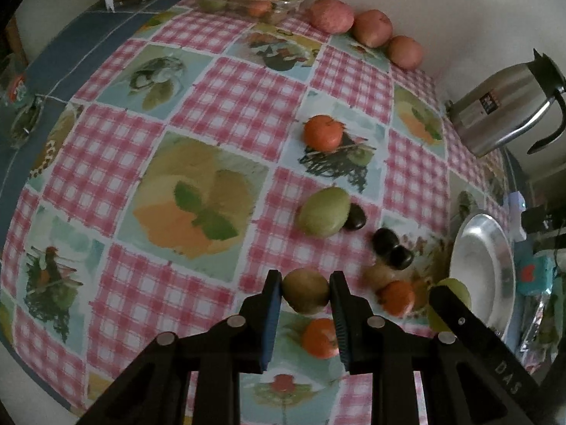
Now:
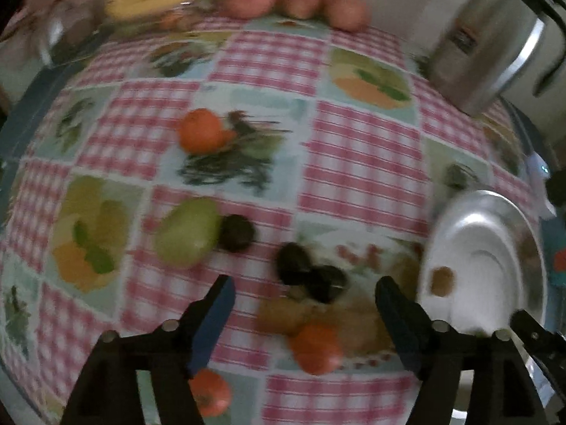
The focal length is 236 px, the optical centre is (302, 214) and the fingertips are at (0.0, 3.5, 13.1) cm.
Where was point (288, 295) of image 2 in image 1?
[376, 263]
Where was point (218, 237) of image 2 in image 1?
[346, 219]
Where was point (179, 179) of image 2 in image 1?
[301, 167]
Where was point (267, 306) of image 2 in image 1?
[364, 269]
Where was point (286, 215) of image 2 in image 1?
[376, 210]
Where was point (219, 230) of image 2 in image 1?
[348, 213]
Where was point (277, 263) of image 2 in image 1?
[372, 241]
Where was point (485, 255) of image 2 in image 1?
[477, 256]
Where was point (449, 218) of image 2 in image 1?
[464, 228]
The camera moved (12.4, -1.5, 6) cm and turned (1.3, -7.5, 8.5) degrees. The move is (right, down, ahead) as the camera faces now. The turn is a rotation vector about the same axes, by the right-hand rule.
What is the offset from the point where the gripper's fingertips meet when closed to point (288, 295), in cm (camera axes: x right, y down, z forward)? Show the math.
Match in image 1: (376, 263)
Lens distortion: small
With the camera's turn undone = (376, 263) rotated by (-1.3, 7.5, -8.5) degrees = (419, 257)
Shift in x = 419 - 288 = 131 px
Pixels from centre = 419 - 302 = 117 px
Depth = (focal length * move right - pixels from centre * move ahead) / shift = (236 * 12.4 - 117 * 6) / 131 = (2926.4 - 702) / 131 = 2224.4 / 131 = 17.0 cm
Right of the camera ~ -1.1 cm
Down from the camera ~ 6.0 cm
From the fingertips = (right, down, depth) - fingertips = (-1.1, 6.0, 17.0) - (0.0, 3.5, 13.1) = (-1.1, 2.5, 3.9) cm
Would the fingertips close on that exact spot? no
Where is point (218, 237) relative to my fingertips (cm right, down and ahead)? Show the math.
Match in image 1: (346, 219)
Lens distortion: small
With the camera's turn undone = (346, 219) rotated by (-1.3, 7.5, -8.5) degrees = (380, 215)
Shift in x = 380 - 218 = 162 px
Pixels from centre = 380 - 302 = 78 px
Depth = (focal length * move right - pixels from centre * move ahead) / shift = (236 * 12.4 - 78 * 6) / 162 = (2926.4 - 468) / 162 = 2458.4 / 162 = 15.2 cm
Right of the camera ~ -5.7 cm
Down from the camera ~ 1.6 cm
From the fingertips = (right, down, depth) - fingertips = (-5.7, 1.6, 15.2) - (0.0, 3.5, 13.1) = (-5.7, -1.9, 2.1) cm
Would the fingertips close on that exact spot? no
